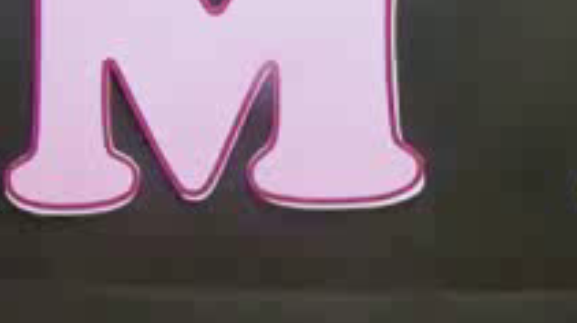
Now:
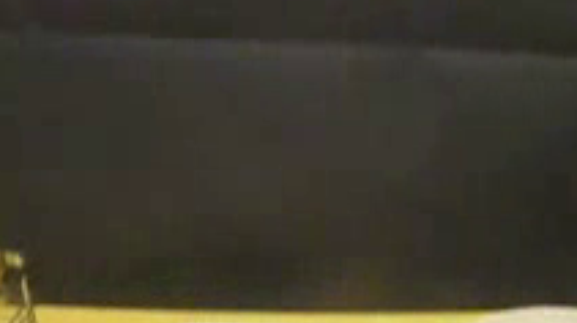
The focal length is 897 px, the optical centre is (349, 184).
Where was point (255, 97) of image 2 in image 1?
out of view
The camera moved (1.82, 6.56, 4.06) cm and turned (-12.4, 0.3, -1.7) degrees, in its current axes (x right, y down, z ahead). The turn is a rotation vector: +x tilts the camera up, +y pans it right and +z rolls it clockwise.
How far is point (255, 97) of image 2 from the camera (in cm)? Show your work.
Same point in image 1: out of view, so can't triangulate
Depth by eye ≈ 75.3 cm
